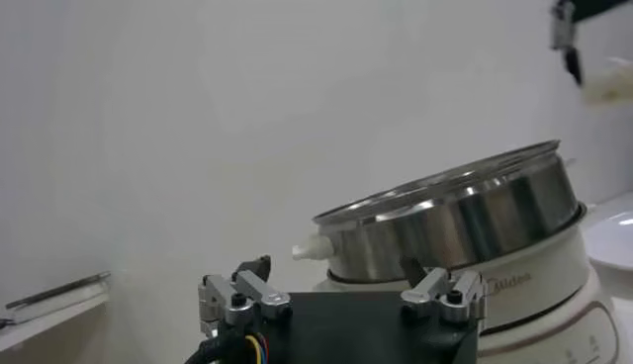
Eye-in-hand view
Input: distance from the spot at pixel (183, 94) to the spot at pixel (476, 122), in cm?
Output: 65.8 cm
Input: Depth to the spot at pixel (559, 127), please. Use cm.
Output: 77.4 cm
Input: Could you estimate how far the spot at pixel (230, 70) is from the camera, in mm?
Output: 693 mm
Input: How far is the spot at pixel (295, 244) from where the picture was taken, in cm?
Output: 71.4 cm
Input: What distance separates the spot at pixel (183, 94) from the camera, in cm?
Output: 68.6 cm
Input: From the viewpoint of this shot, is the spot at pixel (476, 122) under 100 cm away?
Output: Yep
